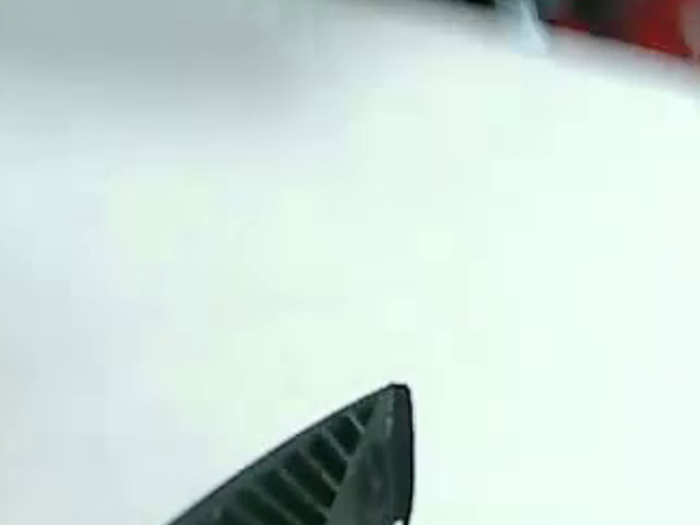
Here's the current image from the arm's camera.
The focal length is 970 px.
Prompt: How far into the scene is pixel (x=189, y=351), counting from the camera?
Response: Approximately 39.2 cm

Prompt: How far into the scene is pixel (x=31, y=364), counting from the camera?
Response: Approximately 37.8 cm

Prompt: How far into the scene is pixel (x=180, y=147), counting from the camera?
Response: Approximately 44.8 cm

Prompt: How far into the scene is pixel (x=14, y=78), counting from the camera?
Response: Approximately 45.2 cm

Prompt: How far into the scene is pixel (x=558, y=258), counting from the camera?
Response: Approximately 45.3 cm

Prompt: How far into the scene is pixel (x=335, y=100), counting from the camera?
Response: Approximately 48.3 cm

